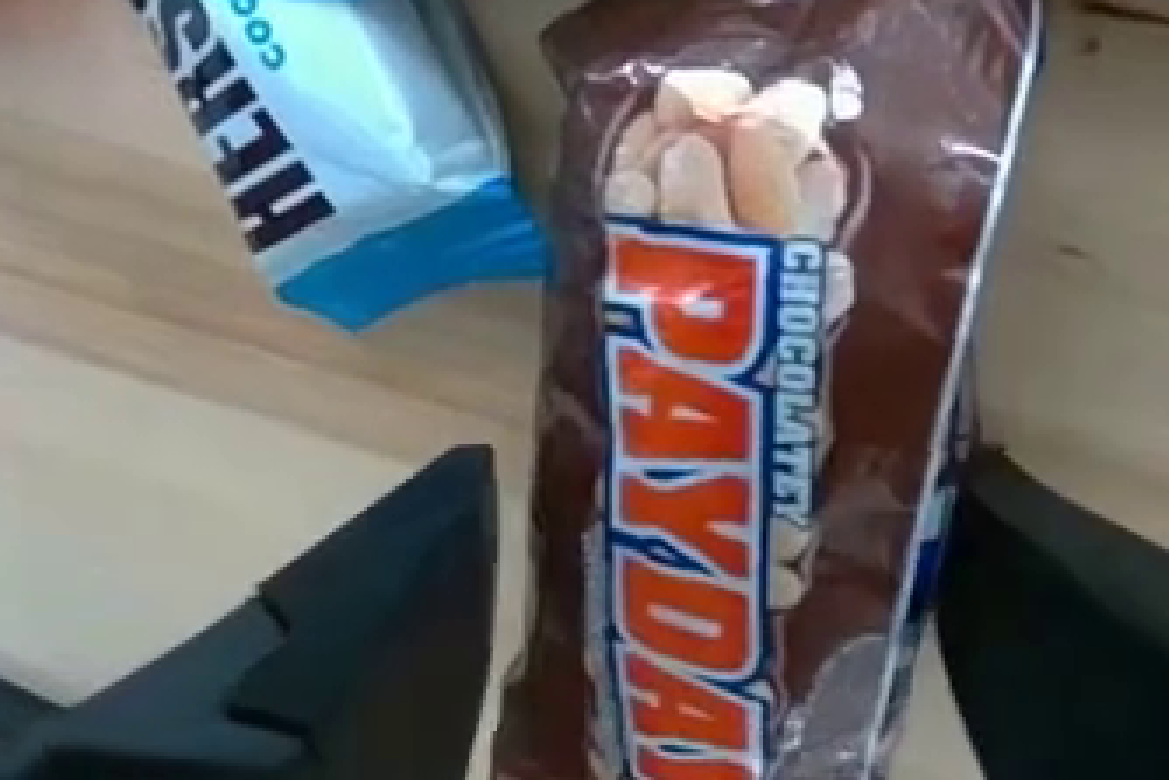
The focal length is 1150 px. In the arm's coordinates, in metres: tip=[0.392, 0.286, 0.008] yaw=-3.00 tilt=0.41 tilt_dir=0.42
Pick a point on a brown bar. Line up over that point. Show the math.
Brown bar: at (740, 428)
Where the gripper would land: (739, 508)
Gap right in the picture: about 0.004 m
Gap up in the picture: about 0.019 m
Picture right, in the arm's axes = (cos(yaw), sin(yaw)) = (cos(-3.00), sin(-3.00)) = (-0.990, -0.141)
Picture up, in the arm's axes = (-sin(yaw), cos(yaw)) = (0.141, -0.990)
Move = gap right * picture right + gap up * picture up = 0.004 * (-0.990, -0.141) + 0.019 * (0.141, -0.990) = (-0.001, -0.019) m
Target = tip + move = (0.392, 0.286) + (-0.001, -0.019) = (0.391, 0.267) m
Length of the move = sqrt((-0.001)^2 + (-0.019)^2) = 0.019 m
Lined up already (within 0.02 m)? 0.019 < 0.02, so yes
